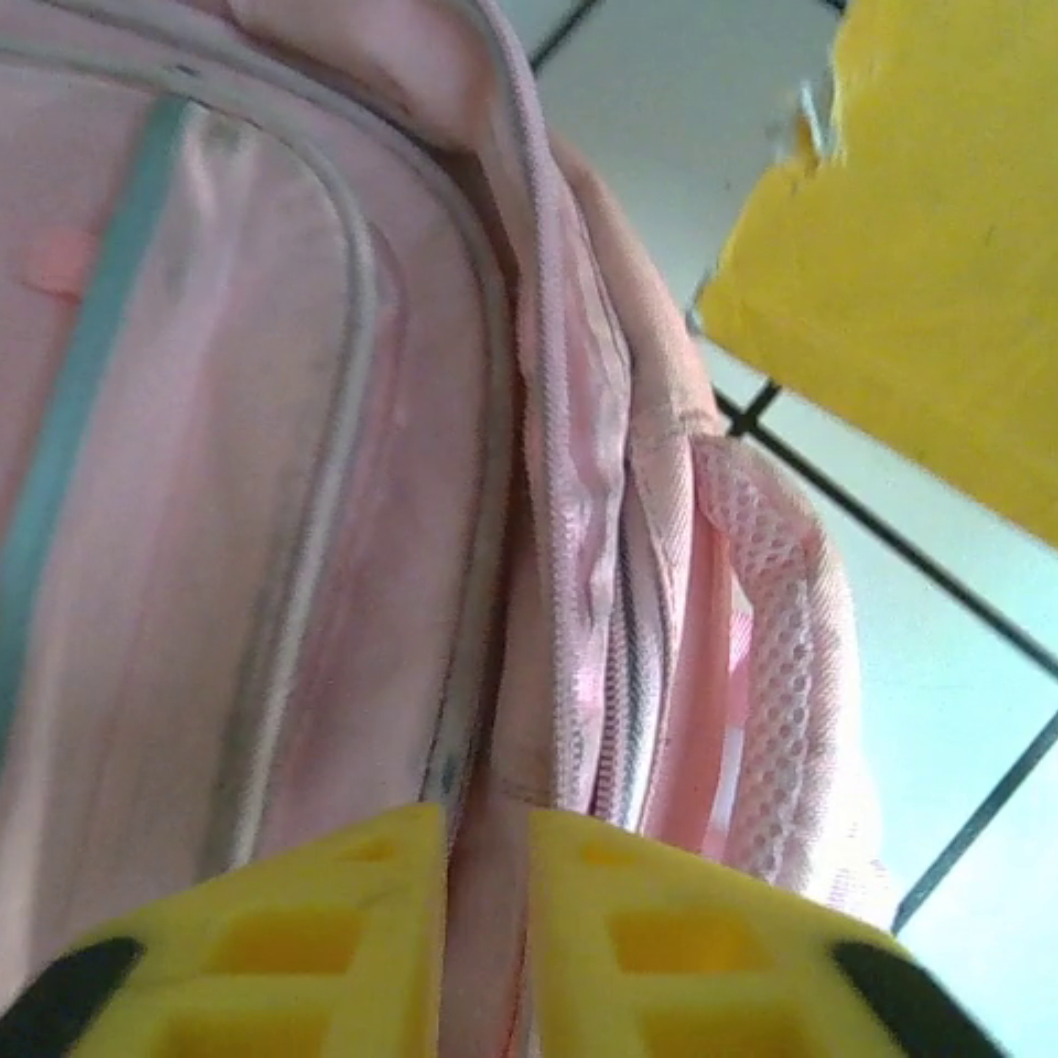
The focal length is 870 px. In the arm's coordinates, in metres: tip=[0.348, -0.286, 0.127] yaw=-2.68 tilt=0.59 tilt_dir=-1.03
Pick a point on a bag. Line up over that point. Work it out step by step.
Bag: pixel (256, 479)
Going straight down, the gripper lands at: (496, 779)
Error right in the picture ≈ -0.043 m
Error up in the picture ≈ 0.052 m
Picture right, in the arm's axes = (cos(yaw), sin(yaw)) = (cos(-2.68), sin(-2.68)) = (-0.895, -0.445)
Picture up, in the arm's axes = (-sin(yaw), cos(yaw)) = (0.445, -0.895)
Move = error right * picture right + error up * picture up = -0.043 * (-0.895, -0.445) + 0.052 * (0.445, -0.895) = (0.062, -0.027) m
New position = tip + move = (0.348, -0.286) + (0.062, -0.027) = (0.410, -0.313) m
Distance to move = sqrt(0.062^2 + (-0.027)^2) = 0.068 m
Lined up before moving (within 0.02 m)? 0.068 >= 0.02, so no
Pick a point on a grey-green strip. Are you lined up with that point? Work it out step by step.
Grey-green strip: pixel (69, 402)
Going straight down, the gripper lands at: (496, 779)
Error right in the picture ≈ -0.079 m
Error up in the picture ≈ 0.067 m
Picture right, in the arm's axes = (cos(yaw), sin(yaw)) = (cos(-2.68), sin(-2.68)) = (-0.895, -0.445)
Picture up, in the arm's axes = (-sin(yaw), cos(yaw)) = (0.445, -0.895)
Move = error right * picture right + error up * picture up = -0.079 * (-0.895, -0.445) + 0.067 * (0.445, -0.895) = (0.101, -0.025) m
New position = tip + move = (0.348, -0.286) + (0.101, -0.025) = (0.449, -0.311) m
Distance to move = sqrt(0.101^2 + (-0.025)^2) = 0.104 m
Lined up (within 0.02 m)? 0.104 >= 0.02, so no
